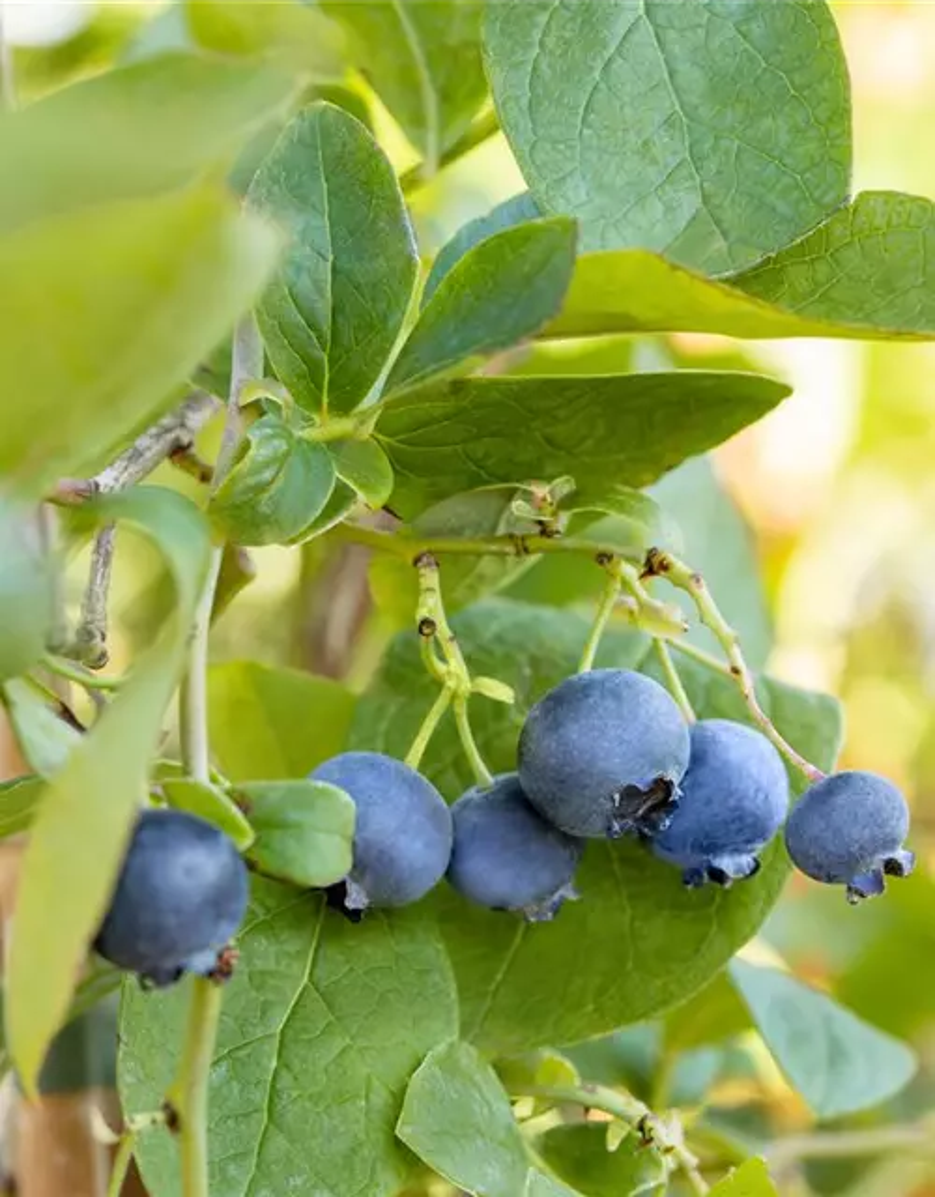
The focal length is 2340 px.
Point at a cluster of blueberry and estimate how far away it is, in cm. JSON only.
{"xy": [528, 827], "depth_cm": 21.9}
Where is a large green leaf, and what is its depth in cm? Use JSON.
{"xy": [614, 879], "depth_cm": 24.3}
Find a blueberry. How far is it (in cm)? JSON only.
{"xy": [174, 898], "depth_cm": 17.5}
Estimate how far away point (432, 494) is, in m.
0.23
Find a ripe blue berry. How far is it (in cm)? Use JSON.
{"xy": [724, 805], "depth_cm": 21.8}
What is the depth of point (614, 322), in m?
0.20
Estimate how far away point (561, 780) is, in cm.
21.2
